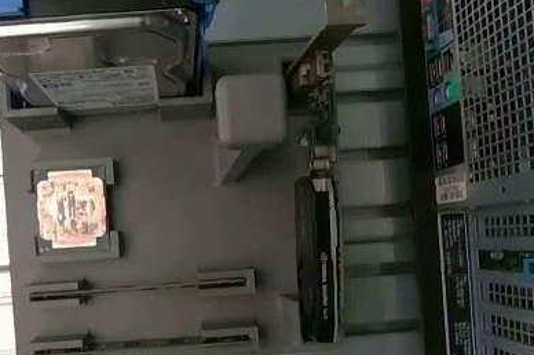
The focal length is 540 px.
**In this image, is the processor chip located at <72, 198> narrower than 6.5 cm? Yes or no?**
yes

**Let me know the depth of the processor chip located at <72, 198>. Give it in cm.**
34.5

